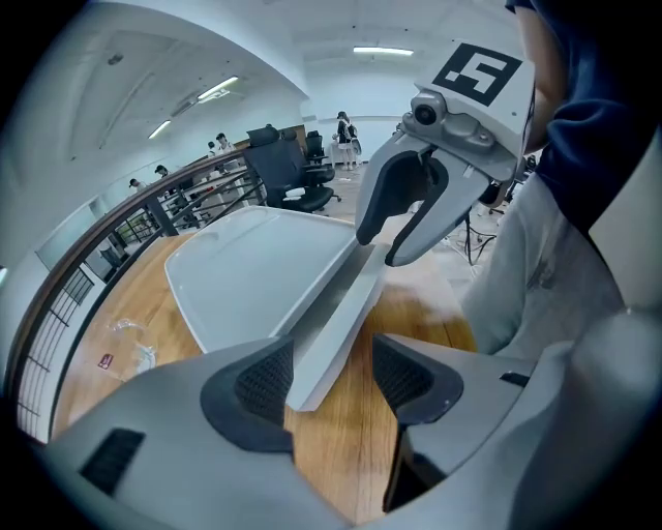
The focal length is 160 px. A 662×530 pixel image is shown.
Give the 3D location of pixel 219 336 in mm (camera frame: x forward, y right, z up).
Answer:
(96, -83, -56)

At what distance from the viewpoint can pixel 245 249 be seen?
173mm

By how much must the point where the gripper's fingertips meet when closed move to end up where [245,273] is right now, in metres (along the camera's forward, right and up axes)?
(0.033, -0.093, 0.042)

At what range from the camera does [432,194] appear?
0.097 metres

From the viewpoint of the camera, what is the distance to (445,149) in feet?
0.300

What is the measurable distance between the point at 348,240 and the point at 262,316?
11.2 centimetres

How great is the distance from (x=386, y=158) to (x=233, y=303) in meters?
0.185

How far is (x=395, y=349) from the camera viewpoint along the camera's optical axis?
0.070m

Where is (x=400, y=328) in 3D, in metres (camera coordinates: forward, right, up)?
(0.172, 0.084, -0.081)

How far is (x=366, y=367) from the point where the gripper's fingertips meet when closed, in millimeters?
68

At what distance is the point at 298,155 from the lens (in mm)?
1839

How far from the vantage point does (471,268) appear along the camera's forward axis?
126.6 cm

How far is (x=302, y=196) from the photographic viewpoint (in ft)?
4.987

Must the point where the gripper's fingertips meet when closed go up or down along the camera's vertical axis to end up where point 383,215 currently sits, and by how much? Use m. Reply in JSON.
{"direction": "up", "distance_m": 0.096}

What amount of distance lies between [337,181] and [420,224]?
3658mm

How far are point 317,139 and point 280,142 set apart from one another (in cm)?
313.8

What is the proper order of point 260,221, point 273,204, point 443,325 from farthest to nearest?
point 273,204 → point 260,221 → point 443,325

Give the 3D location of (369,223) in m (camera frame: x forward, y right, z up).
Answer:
(0.132, 0.033, 0.034)

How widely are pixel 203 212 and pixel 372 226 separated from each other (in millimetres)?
3267

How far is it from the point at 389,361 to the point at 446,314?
0.162 m

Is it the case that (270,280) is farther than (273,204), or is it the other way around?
(273,204)

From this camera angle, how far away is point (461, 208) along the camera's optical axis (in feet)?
0.282

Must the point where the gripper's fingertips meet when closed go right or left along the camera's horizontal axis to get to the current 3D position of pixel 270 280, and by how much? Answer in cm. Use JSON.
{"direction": "left", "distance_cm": 6.2}

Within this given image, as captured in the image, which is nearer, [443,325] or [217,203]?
[443,325]

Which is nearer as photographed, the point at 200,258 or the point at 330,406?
the point at 330,406

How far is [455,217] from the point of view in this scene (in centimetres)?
8.9

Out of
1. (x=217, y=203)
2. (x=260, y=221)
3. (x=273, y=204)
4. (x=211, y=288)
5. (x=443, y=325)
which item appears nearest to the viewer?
(x=211, y=288)
